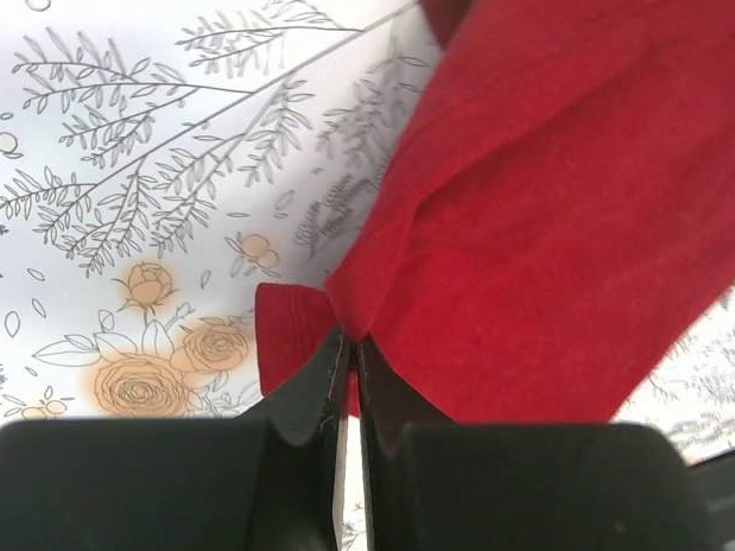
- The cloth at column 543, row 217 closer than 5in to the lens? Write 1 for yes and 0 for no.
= 0
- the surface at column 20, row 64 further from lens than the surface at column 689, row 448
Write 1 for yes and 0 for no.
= 0
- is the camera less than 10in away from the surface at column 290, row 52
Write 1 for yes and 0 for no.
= 1
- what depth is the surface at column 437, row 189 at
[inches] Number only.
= 6.6
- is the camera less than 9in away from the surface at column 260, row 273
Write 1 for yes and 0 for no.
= 1
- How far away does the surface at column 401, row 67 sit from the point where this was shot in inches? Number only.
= 6.1
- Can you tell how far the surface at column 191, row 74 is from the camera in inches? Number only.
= 5.7
